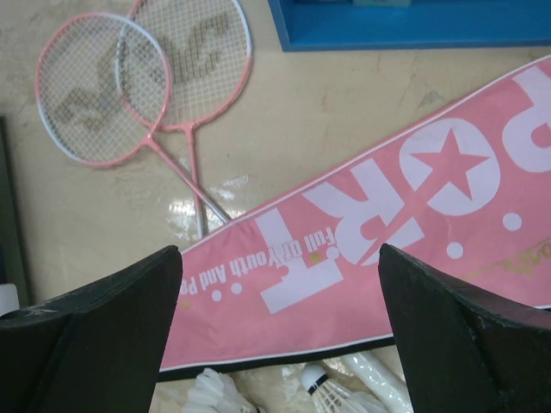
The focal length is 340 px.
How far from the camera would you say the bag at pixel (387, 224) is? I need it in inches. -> 13.3 inches.
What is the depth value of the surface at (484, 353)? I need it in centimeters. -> 7.1 centimeters from the camera.
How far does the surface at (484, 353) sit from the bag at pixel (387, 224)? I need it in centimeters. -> ~27.4 centimeters
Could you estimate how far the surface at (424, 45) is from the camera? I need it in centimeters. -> 39.3 centimeters from the camera.
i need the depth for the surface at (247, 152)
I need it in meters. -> Roughly 0.418 meters.
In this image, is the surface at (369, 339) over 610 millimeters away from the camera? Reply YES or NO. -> NO
